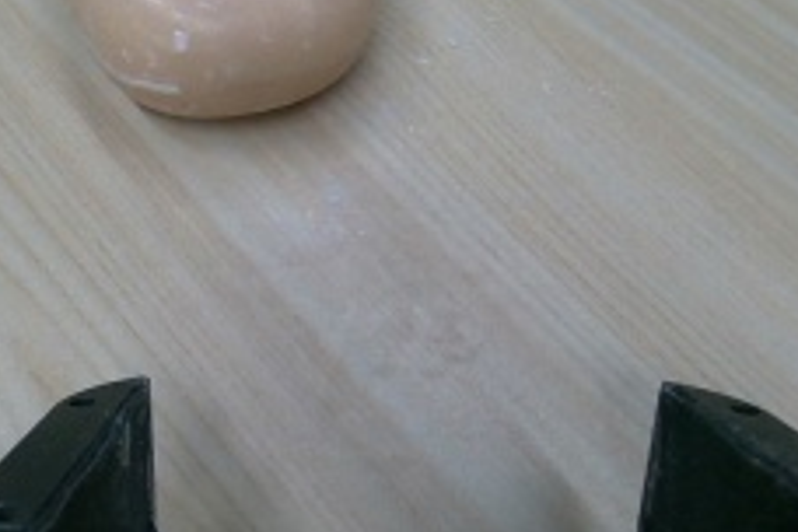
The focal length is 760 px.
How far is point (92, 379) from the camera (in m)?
0.12
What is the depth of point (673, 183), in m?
0.14
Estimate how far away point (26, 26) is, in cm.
14.8
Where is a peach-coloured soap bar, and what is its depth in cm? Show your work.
Position in the image: (225, 29)
Endpoints: (89, 35), (369, 35)
Size in pixels = 369 - 89 = 280 px
Real size ~ 4.8 cm
Depth = focal length * real size / size in pixels = 760 * 4.8 / 280 = 13.0 cm
